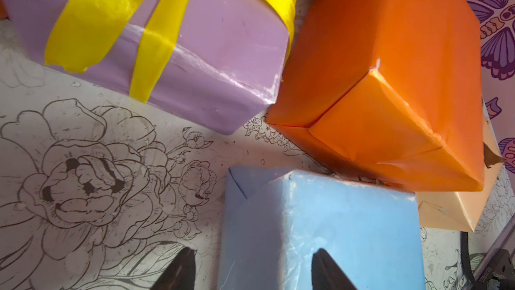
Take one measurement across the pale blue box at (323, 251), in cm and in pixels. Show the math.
True span: about 13.7 cm
Opposite edges: (221, 251), (421, 251)
Span in the image = 421 - 221 = 200 px
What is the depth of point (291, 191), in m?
0.116
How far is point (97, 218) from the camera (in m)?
0.139
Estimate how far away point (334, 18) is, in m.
0.193
